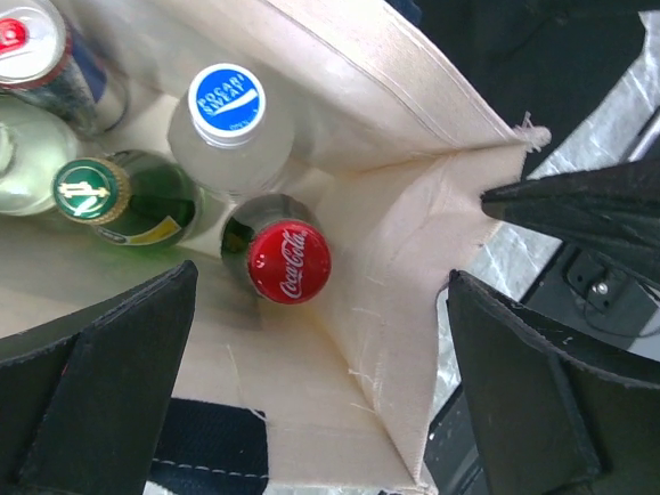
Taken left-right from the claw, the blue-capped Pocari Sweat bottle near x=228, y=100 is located 38 mm to the left.
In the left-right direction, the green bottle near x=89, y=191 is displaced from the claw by 97 mm to the left.
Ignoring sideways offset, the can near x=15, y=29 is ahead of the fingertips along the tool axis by 136 mm.
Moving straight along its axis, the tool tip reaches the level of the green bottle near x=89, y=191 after 43 mm.
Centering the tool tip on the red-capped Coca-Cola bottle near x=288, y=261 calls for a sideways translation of 10 mm to the left.
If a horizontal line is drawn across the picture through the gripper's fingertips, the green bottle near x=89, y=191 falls above it.
